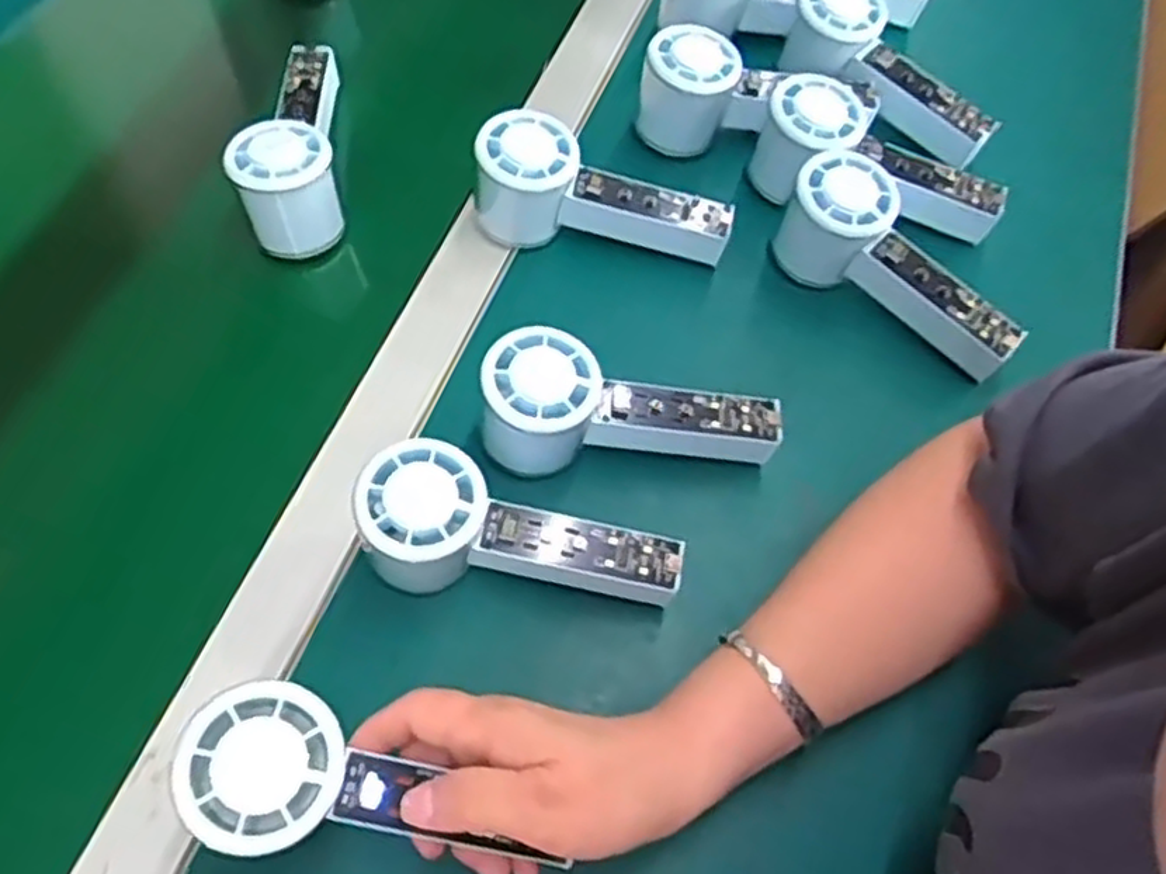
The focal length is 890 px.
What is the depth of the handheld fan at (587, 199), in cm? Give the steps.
Edges: (473, 145), (717, 264)
True span ≈ 16.3 cm
Span in pixels = √((717 − 473)² + (264 − 145)²) = 271 px
Distance from the camera = focal length × true span / span in pixels = 890 × 16.3 / 271 = 53.5 cm
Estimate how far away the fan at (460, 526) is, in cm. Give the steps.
Edges: (357, 526), (684, 544)
True span ≈ 15.3 cm
Span in pixels = √((684 − 357)² + (544 − 526)²) = 327 px
Distance from the camera = focal length × true span / span in pixels = 890 × 15.3 / 327 = 41.6 cm
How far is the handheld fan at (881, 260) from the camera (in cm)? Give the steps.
Edges: (790, 202), (1027, 333)
True span ≈ 15.7 cm
Span in pixels = √((1027 − 790)² + (333 − 202)²) = 271 px
Distance from the camera = focal length × true span / span in pixels = 890 × 15.7 / 271 = 51.6 cm
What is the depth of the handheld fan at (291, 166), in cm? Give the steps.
Edges: (296, 44), (304, 260)
True span ≈ 13.2 cm
Span in pixels = √((304 − 296)² + (260 − 44)²) = 216 px
Distance from the camera = focal length × true span / span in pixels = 890 × 13.2 / 216 = 54.4 cm
